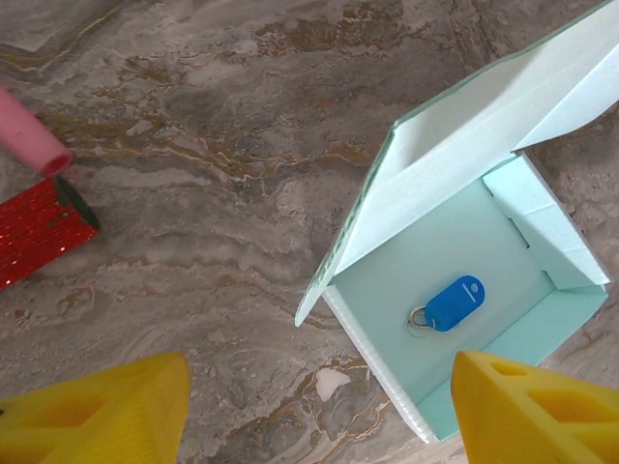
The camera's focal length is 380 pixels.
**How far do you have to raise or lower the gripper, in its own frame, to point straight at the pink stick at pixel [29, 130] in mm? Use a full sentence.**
According to the wrist camera, the pink stick at pixel [29, 130] sits relative to the claw's center line at 32 mm up.

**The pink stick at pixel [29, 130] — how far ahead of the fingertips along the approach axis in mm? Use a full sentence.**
Moving straight along its axis, the tool tip reaches the level of the pink stick at pixel [29, 130] after 147 mm.

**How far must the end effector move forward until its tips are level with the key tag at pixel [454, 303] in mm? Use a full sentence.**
The key tag at pixel [454, 303] lies ahead of the gripper tips, along the gripper axis, by 138 mm.

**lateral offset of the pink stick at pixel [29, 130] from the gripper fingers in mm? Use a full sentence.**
For the fingers to line up with the pink stick at pixel [29, 130], the hand should shift 165 mm to the left.

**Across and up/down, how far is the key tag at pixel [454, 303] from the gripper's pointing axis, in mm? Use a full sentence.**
The alignment correction needed for the key tag at pixel [454, 303] in the tool frame is 89 mm to the right and 78 mm down.

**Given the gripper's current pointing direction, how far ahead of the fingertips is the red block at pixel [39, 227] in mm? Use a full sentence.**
The red block at pixel [39, 227] lies ahead of the gripper tips, along the gripper axis, by 105 mm.

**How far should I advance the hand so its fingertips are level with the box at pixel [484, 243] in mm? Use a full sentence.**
Along the gripper's pointing direction, the box at pixel [484, 243] lies ahead of the fingertips by 173 mm.

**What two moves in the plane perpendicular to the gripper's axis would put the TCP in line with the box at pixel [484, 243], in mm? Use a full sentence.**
Aligning the claw with the box at pixel [484, 243] in the tool frame takes 118 mm to the right and 51 mm down.

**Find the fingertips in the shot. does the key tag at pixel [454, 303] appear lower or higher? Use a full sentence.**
The key tag at pixel [454, 303] is higher in the shot.

